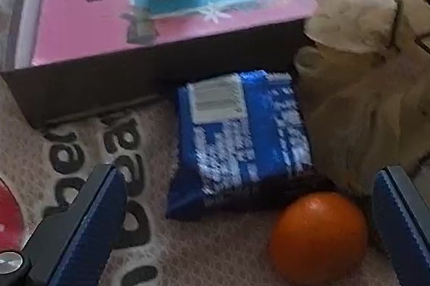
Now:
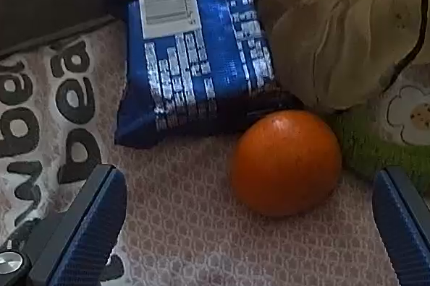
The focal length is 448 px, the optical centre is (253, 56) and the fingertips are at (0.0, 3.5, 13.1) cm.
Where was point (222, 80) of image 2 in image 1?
[265, 165]
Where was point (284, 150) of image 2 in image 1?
[316, 224]
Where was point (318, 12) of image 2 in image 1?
[353, 105]
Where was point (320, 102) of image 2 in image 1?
[351, 186]
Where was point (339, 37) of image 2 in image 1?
[371, 130]
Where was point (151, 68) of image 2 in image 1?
[200, 152]
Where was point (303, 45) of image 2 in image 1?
[338, 134]
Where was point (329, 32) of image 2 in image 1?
[362, 126]
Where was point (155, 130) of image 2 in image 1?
[202, 207]
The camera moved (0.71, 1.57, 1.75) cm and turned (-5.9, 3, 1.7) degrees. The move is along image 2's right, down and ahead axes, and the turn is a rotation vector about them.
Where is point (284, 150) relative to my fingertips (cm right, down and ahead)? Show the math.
Match in image 1: (316, 224)
Lens distortion: too large to triangulate
Depth ≈ 13.9 cm
Right of the camera = (x − centre x) × depth / focal length = (284 − 253) × 13.9 / 448 = 1.0 cm
Down from the camera = (y − centre y) × depth / focal length = (150 − 56) × 13.9 / 448 = 2.9 cm
Offset = (right, down, depth) − fingertips = (1.0, 2.9, 13.9) − (0.0, 3.5, 13.1) = (1.0, -0.6, 0.8) cm
Would closing now pinch that exact spot? maybe
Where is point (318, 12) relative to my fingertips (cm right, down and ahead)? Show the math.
Match in image 1: (353, 105)
Lens distortion: small
Without the rotation = (353, 105) rotated by (5.9, -3, -1.7) degrees = (329, 56)
Parallax in y = 56 − 12 = 44 px
Pixels from centre = 56 − 56 = 0 px
Depth = (focal length × move down − pixels from centre × move ahead) / parallax = (448 × 1.57 − 0 × 1.75) / 44 = (703.36 − 0) / 44 = 703.36 / 44 = 16.0 cm
Right of the camera = (x − centre x) × depth / focal length = (318 − 253) × 16.0 / 448 = 2.3 cm
Down from the camera = (y − centre y) × depth / focal length = (12 − 56) × 16.0 / 448 = -1.6 cm
Offset = (right, down, depth) − fingertips = (2.3, -1.6, 16.0) − (0.0, 3.5, 13.1) = (2.3, -5.1, 2.9) cm
Would closing now pinch that exact spot? no
